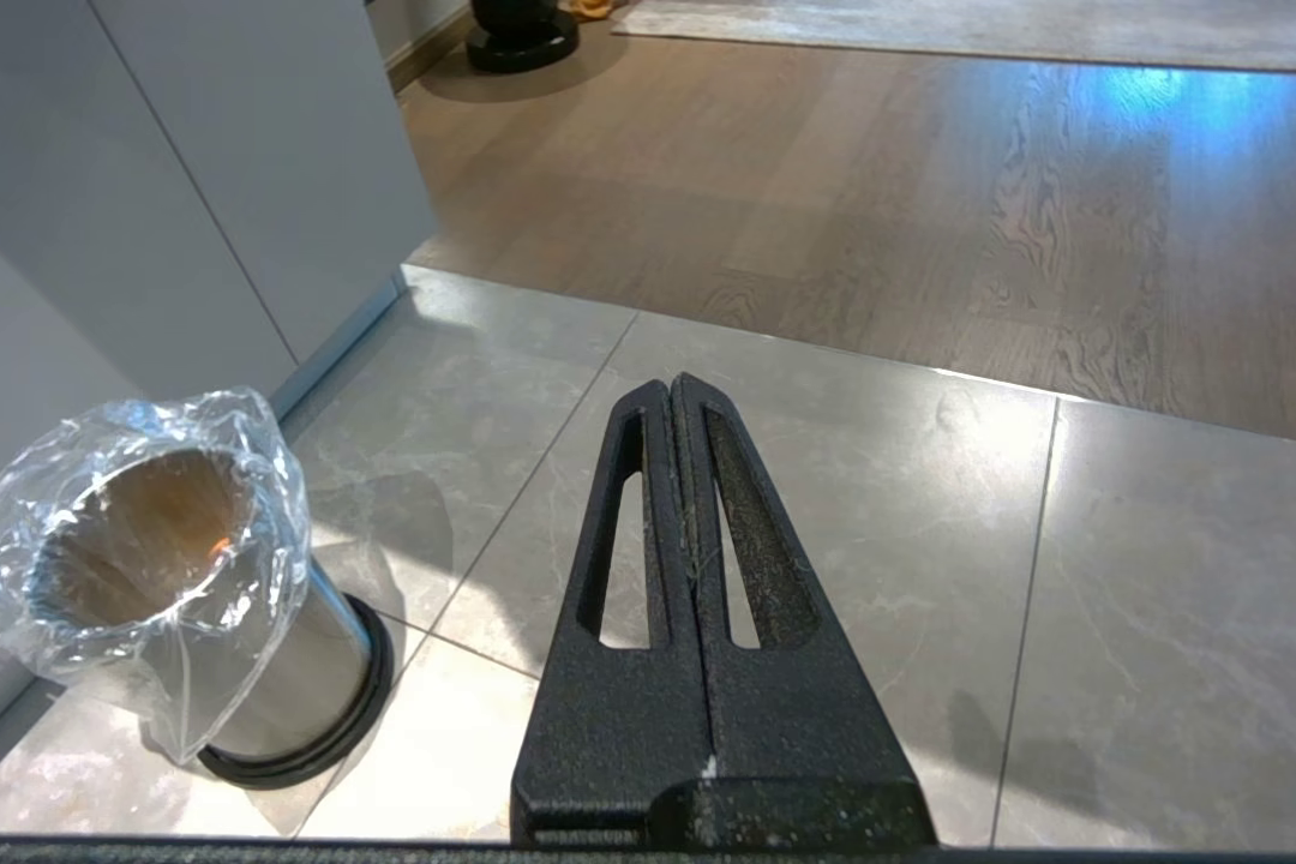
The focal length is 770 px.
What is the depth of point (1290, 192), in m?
1.150
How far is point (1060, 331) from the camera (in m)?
1.028
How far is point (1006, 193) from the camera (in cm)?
124.1
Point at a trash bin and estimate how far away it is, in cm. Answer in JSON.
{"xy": [192, 490], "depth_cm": 71.7}
